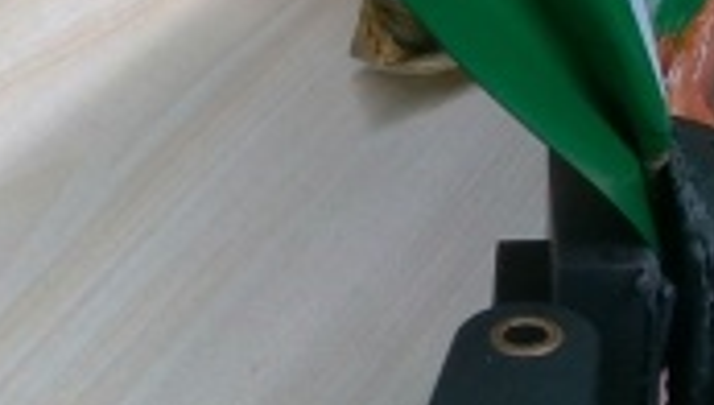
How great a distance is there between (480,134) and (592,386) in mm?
151

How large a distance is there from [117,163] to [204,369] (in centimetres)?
5.6

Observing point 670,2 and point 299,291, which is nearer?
point 670,2

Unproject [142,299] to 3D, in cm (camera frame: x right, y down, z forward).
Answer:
(-4.2, 1.9, 20.0)

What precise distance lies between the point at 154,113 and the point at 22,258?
0.140 feet

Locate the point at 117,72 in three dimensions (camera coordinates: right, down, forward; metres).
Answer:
(-0.056, -0.032, 0.233)

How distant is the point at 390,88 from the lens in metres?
0.223

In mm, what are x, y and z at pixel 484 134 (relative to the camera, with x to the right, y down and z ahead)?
(31, -16, 213)

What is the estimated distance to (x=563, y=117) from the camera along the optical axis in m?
0.079

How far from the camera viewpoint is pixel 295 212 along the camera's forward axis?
20.7 centimetres

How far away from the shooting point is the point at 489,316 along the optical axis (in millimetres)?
77

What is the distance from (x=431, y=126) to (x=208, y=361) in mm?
72

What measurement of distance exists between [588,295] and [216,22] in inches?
6.94

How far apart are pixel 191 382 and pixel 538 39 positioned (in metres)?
0.132

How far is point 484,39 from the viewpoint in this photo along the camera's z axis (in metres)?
0.072

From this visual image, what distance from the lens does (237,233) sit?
206mm

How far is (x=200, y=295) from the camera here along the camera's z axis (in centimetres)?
19.9

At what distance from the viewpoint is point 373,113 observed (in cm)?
22.0

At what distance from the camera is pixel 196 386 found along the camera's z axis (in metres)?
0.189
